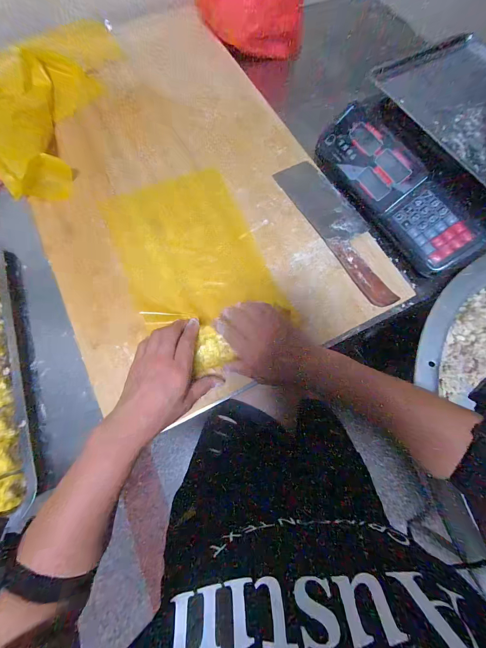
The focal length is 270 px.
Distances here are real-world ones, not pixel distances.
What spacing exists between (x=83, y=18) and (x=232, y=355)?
35.03 inches

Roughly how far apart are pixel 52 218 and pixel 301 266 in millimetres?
411

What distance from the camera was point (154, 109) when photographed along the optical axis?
55.9 centimetres

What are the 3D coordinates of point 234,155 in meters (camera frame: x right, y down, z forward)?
(-0.016, -0.317, 0.499)

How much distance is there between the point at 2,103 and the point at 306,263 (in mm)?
601

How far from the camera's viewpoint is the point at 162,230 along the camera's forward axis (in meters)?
0.445

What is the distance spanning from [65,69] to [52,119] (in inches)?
5.78

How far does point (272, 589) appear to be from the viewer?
191mm

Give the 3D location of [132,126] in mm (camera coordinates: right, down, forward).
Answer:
(-224, -399, 537)

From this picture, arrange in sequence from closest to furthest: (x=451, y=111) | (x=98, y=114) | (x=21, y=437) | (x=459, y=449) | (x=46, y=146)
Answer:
(x=459, y=449)
(x=21, y=437)
(x=451, y=111)
(x=46, y=146)
(x=98, y=114)

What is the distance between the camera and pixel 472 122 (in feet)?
1.348

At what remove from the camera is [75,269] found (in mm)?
410

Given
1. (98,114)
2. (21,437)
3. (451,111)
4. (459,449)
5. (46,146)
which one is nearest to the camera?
(459,449)

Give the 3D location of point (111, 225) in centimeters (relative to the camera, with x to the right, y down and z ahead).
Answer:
(-21.8, -16.3, 44.0)

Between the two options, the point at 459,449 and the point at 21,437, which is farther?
the point at 21,437

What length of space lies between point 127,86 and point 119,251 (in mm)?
426

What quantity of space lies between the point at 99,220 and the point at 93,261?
0.079 meters

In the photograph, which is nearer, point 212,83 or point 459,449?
point 459,449

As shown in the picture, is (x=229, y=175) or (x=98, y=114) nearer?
(x=229, y=175)

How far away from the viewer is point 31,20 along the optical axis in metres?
0.590

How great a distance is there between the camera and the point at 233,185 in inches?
18.68

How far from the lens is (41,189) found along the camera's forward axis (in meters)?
0.442

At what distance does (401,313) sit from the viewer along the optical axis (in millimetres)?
426
